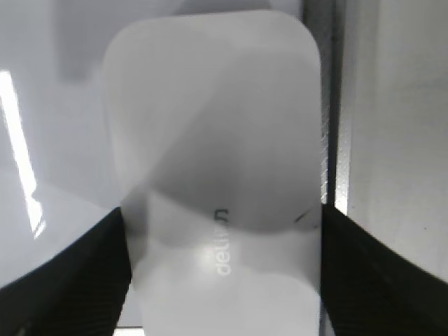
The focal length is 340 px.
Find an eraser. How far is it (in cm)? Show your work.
Location: (218, 176)
Opposite edges: (120, 174), (320, 171)
Size in pixels = sqrt((320 - 120)**2 + (174 - 171)**2) = 200 px
Real size ~ 5.8 cm
Distance = focal length * real size / size in pixels = 340 * 5.8 / 200 = 9.9 cm
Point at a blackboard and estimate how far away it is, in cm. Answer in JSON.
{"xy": [49, 105], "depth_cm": 12.7}
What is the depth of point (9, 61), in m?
0.12
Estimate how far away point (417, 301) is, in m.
0.07
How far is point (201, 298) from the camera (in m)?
0.11
